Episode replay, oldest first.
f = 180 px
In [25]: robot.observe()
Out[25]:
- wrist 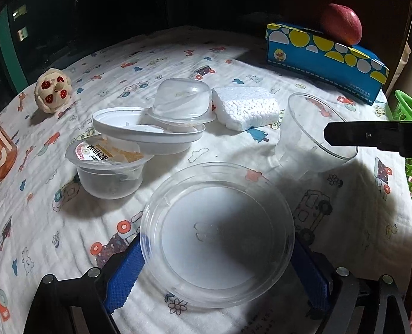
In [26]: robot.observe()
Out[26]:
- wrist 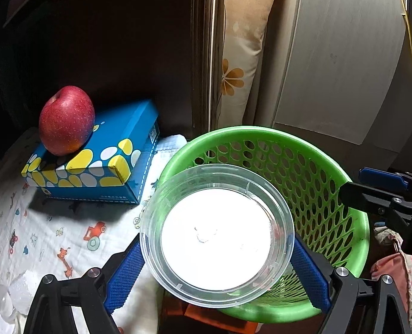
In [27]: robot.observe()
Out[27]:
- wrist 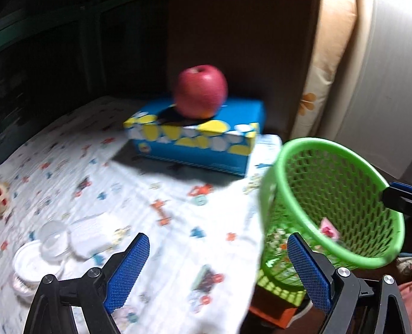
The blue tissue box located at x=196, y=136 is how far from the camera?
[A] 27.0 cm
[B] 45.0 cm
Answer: [A] 27.0 cm
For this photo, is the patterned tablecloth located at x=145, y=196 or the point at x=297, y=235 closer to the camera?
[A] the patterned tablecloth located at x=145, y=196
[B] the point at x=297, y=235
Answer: [B] the point at x=297, y=235
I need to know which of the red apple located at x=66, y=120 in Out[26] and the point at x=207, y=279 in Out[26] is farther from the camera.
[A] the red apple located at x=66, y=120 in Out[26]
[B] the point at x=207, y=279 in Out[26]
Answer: [A] the red apple located at x=66, y=120 in Out[26]
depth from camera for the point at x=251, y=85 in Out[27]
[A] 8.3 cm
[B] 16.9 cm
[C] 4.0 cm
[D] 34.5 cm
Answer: [D] 34.5 cm
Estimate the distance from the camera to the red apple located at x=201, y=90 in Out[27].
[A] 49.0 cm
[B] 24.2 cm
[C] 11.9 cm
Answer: [B] 24.2 cm
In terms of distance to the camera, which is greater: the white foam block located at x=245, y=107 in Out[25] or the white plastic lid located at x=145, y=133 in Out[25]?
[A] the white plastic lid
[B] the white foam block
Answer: [B] the white foam block
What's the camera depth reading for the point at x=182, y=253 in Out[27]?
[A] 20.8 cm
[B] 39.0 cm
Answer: [A] 20.8 cm
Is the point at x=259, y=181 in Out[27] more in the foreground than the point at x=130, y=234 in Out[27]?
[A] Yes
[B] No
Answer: [B] No
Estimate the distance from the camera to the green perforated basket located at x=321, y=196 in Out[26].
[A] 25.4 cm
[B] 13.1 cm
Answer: [A] 25.4 cm
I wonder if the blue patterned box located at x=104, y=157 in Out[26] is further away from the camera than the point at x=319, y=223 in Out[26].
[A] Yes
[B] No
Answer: [B] No
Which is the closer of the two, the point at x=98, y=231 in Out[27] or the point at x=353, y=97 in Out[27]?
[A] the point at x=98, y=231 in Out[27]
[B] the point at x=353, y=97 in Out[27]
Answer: [A] the point at x=98, y=231 in Out[27]
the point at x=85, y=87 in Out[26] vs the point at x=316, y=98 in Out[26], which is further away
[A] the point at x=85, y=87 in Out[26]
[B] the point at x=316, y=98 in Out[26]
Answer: [B] the point at x=316, y=98 in Out[26]
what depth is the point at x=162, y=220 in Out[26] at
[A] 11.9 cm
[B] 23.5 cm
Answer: [A] 11.9 cm
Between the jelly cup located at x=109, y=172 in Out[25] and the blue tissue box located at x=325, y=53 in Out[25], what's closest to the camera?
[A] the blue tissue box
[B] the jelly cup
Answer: [B] the jelly cup
